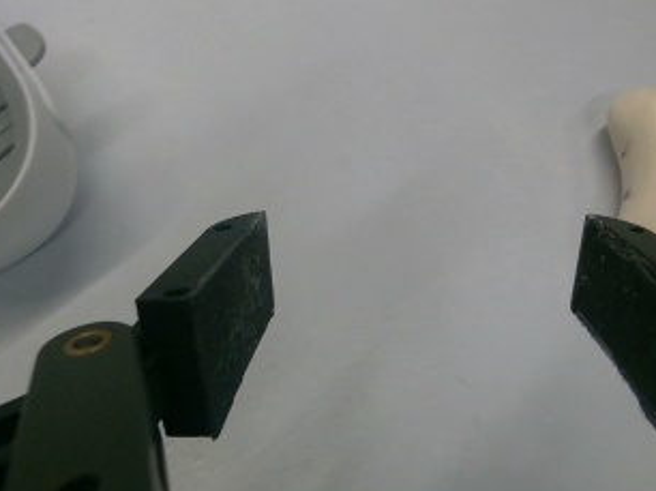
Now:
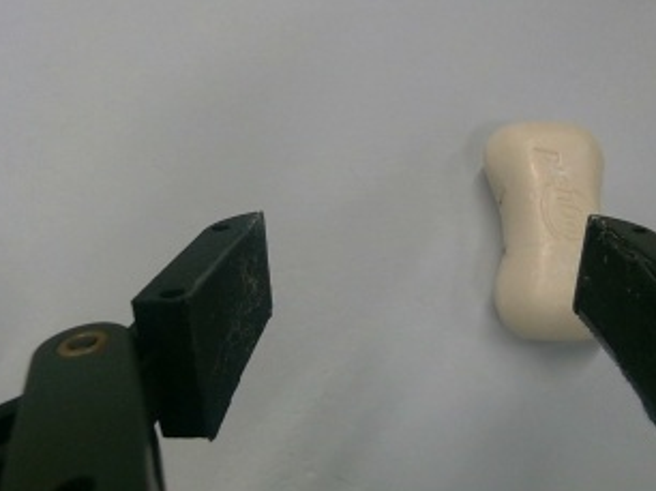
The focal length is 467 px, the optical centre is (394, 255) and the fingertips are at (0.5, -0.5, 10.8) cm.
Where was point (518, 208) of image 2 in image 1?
[645, 156]
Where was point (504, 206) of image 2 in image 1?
[629, 157]
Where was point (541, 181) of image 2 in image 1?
out of view
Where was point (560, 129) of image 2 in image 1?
out of view
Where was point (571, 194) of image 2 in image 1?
out of view
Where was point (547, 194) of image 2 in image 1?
out of view
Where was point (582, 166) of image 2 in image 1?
out of view
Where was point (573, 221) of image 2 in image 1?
out of view
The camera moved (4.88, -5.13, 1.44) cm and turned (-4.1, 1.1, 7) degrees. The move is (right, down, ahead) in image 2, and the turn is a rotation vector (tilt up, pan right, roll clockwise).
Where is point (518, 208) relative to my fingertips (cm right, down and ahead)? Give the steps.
In image 1: (645, 156)
Lens distortion: small
Corrected for the turn = (645, 156) rotated by (4.1, -1.1, -7) degrees = (622, 92)
Disparity in y = 92 - 208 = -116 px
Pixels from centre = 92 - 255 = -163 px
Depth = (focal length * move down - pixels from centre * move ahead) / disparity = (467 * (-5.13) - (-163) * 1.44) / (-116) = (-2395.71 - (-234.72)) / (-116) = -2160.99 / (-116) = 18.6 cm
Right of the camera = (x - centre x) * depth / focal length = (518 - 394) * 18.6 / 467 = 4.9 cm
Down from the camera = (y - centre y) * depth / focal length = (208 - 255) * 18.6 / 467 = -1.9 cm
Offset = (right, down, depth) - fingertips = (4.9, -1.9, 18.6) - (0.5, -0.5, 10.8) = (4.4, -1.4, 7.8) cm
If I closed now, would that point be between the fingertips? no
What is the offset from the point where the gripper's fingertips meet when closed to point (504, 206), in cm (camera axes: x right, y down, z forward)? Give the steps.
In image 1: (629, 157)
Lens distortion: small
Corrected for the turn = (629, 157) rotated by (4.1, -1.1, -7) degrees = (607, 95)
Disparity in y = 95 - 206 = -111 px
Pixels from centre = 95 - 255 = -160 px
Depth = (focal length * move down - pixels from centre * move ahead) / disparity = (467 * (-5.13) - (-160) * 1.44) / (-111) = (-2395.71 - (-230.4)) / (-111) = -2165.31 / (-111) = 19.5 cm
Right of the camera = (x - centre x) * depth / focal length = (504 - 394) * 19.5 / 467 = 4.6 cm
Down from the camera = (y - centre y) * depth / focal length = (206 - 255) * 19.5 / 467 = -2.0 cm
Offset = (right, down, depth) - fingertips = (4.6, -2.0, 19.5) - (0.5, -0.5, 10.8) = (4.1, -1.5, 8.7) cm
If I closed now, would that point be between the fingertips? no
